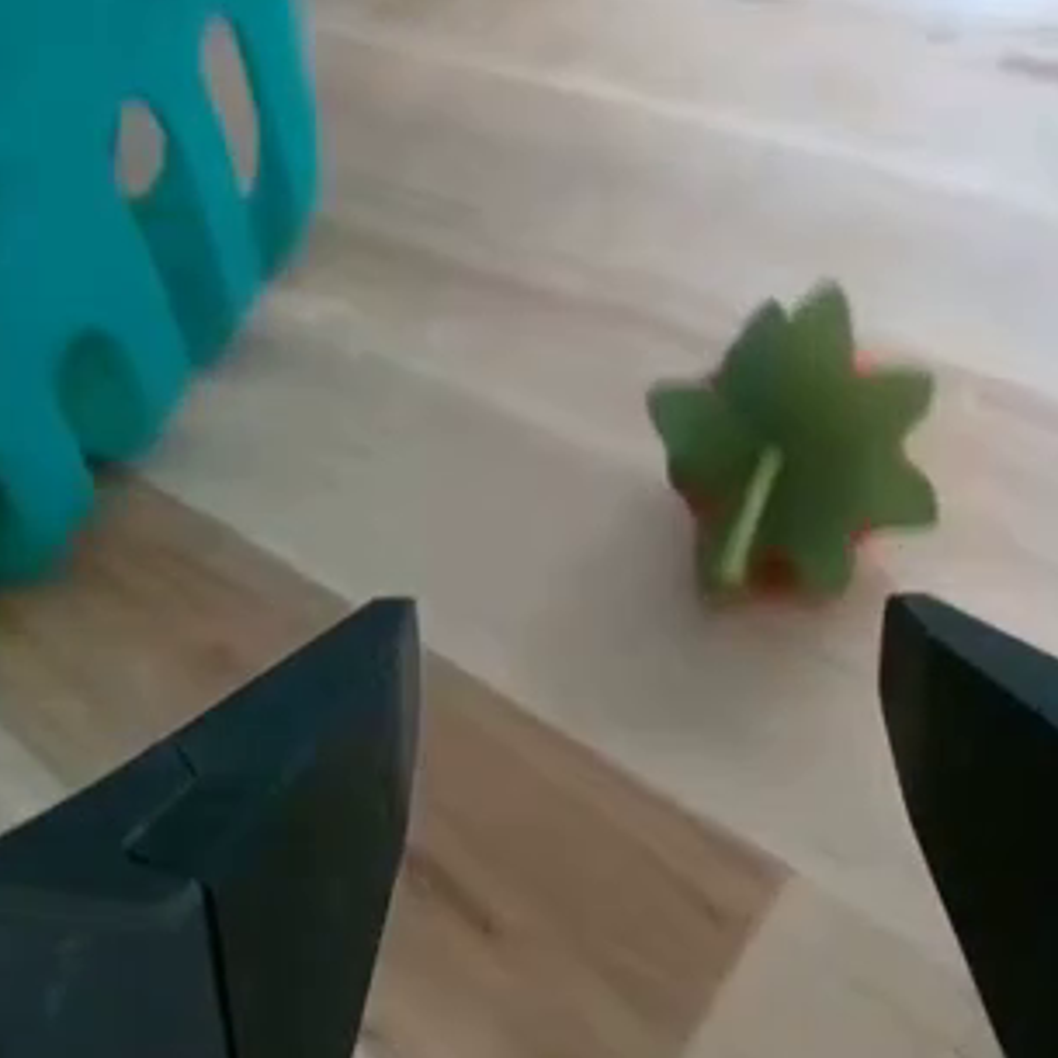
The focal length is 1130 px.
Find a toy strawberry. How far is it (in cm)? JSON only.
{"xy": [782, 428], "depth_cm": 14.6}
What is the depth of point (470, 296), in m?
0.22
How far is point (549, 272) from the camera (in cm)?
22.0
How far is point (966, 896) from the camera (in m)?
0.09
